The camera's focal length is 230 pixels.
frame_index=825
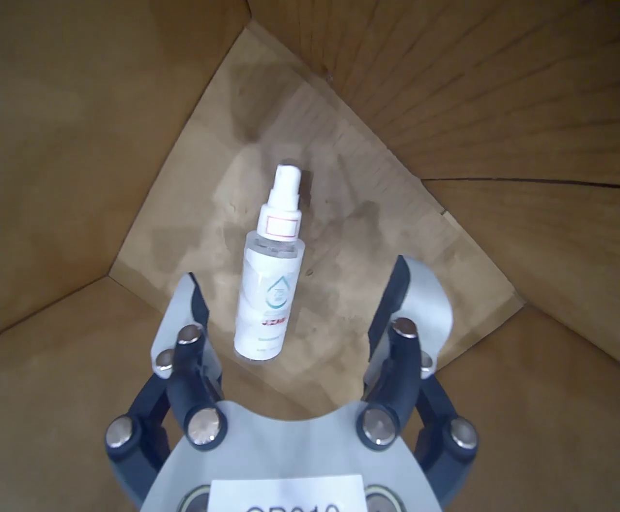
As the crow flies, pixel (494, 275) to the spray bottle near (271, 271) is seven inches.
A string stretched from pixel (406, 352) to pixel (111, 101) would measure six inches.
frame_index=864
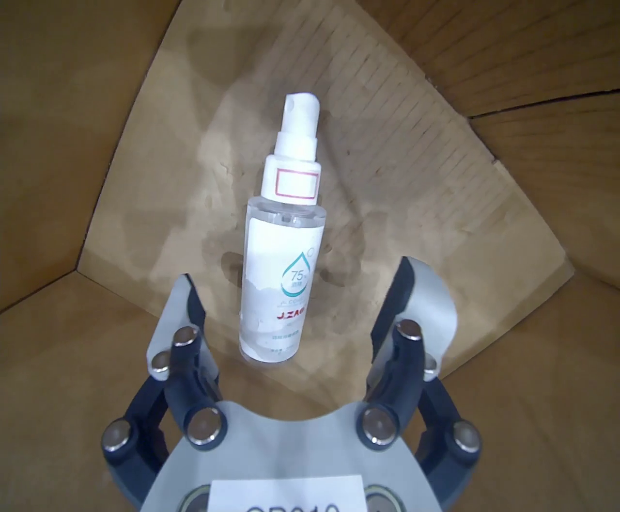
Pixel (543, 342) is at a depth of six inches.
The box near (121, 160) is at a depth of five inches.
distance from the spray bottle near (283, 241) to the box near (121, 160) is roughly four inches
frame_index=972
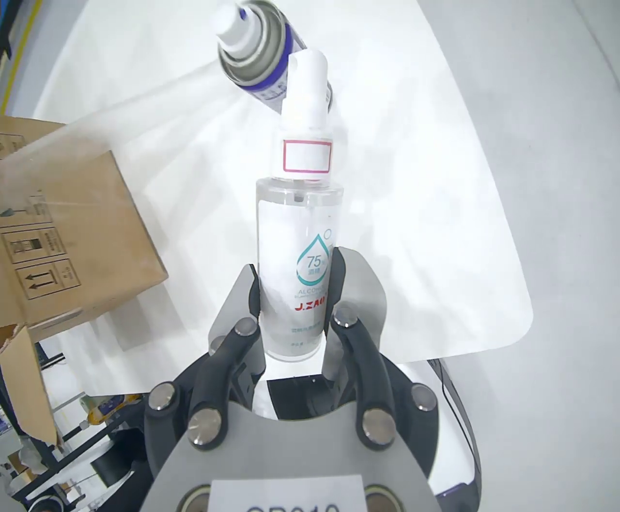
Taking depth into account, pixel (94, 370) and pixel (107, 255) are seventeen inches apart.
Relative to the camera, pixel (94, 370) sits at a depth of twenty-one inches.
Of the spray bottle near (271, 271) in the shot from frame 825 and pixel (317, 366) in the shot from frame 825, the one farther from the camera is pixel (317, 366) in the shot from frame 825.
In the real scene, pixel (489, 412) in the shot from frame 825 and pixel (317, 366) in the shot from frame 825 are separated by five inches, point to point.
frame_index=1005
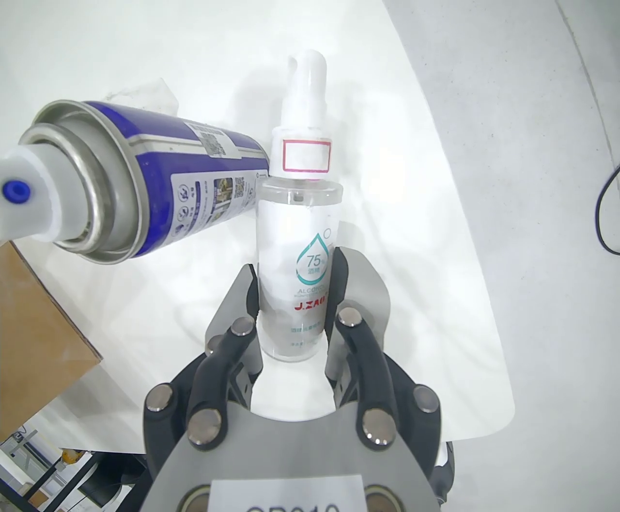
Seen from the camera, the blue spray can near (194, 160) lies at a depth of three inches.
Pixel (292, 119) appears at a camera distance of three inches.
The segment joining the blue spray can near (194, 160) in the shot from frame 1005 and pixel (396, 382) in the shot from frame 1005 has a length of four inches.
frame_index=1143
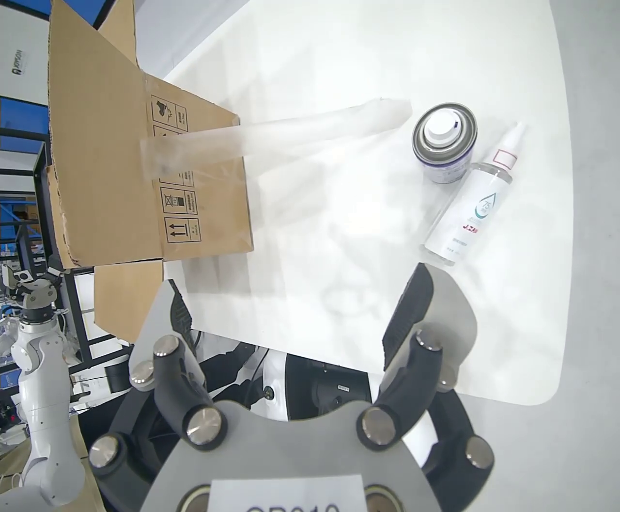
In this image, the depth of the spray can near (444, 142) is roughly six inches.
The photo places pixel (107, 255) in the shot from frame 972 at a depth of eleven inches.
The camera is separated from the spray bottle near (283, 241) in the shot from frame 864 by four inches.
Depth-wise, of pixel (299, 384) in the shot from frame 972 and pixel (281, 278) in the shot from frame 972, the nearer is pixel (281, 278) in the shot from frame 972.
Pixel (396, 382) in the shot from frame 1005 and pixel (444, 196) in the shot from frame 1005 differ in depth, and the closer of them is pixel (396, 382) in the shot from frame 1005.
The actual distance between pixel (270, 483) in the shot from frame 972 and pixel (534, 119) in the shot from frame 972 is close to thirty-five inches.
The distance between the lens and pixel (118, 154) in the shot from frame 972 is thirteen inches.
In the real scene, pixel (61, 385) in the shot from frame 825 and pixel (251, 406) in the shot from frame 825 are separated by five inches, point to point.
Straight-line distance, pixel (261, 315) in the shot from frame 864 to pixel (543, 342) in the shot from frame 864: seven inches.
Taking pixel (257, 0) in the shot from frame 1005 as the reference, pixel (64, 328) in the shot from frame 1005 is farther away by six inches.
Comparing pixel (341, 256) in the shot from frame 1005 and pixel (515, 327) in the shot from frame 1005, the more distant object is pixel (515, 327) in the shot from frame 1005.
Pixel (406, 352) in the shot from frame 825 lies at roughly three inches from the camera.
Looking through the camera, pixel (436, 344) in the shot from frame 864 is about three inches away.
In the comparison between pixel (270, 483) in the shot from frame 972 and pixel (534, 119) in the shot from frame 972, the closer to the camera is pixel (270, 483) in the shot from frame 972.
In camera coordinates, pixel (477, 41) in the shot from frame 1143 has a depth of eight inches.
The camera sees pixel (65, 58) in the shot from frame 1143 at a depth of six inches.
